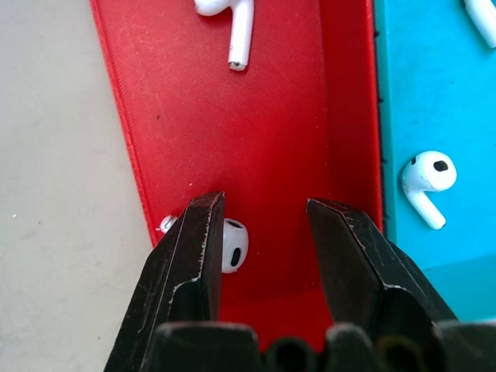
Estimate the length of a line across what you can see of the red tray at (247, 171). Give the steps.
Actual size ≈ 8.0 cm
Endpoints: (136, 176), (379, 166)
Apparent size = √((379 − 136)² + (176 − 166)²) = 243 px
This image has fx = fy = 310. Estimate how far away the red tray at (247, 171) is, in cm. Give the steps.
Distance from the camera = focal length × actual size / apparent size = 310 × 8.0 / 243 = 10.2 cm
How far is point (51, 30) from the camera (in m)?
0.099
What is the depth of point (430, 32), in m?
0.107
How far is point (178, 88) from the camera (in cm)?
10.4
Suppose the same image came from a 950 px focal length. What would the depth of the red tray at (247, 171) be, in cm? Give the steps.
Distance from the camera = focal length × actual size / apparent size = 950 × 8.0 / 243 = 31.3 cm
